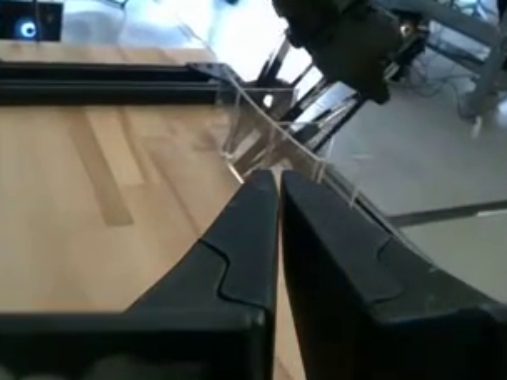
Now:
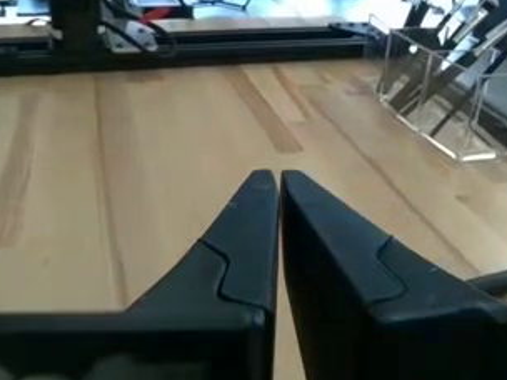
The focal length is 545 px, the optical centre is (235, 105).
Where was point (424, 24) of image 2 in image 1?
[279, 77]
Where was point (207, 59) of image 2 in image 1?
[46, 97]
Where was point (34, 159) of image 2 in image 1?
out of view
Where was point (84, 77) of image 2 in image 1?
out of view
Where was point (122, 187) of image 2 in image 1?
out of view
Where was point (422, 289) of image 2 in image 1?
on the gripper
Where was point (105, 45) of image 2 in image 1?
out of view
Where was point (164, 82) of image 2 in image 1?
out of view
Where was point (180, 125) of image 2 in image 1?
out of view
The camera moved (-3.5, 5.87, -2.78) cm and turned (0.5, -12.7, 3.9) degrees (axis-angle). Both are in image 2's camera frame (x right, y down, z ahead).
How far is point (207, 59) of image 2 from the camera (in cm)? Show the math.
Match in image 1: (46, 97)
Lens distortion: small
Corrected for the turn = (46, 97) rotated by (-0.5, 12.7, -3.9) degrees = (174, 110)
Shift in y = 110 - 59 = 51 px
Pixels from centre = 110 - 105 = 5 px
Depth = (focal length × move down - pixels from centre × move ahead) / shift = (545 × 5.87 - 5 × (-2.78)) / 51 = (3199.15 - (-13.9)) / 51 = 3213.05 / 51 = 63.0 cm
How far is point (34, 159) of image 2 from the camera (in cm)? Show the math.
Match in image 1: out of view, so can't triangulate
Depth ≈ 42.4 cm
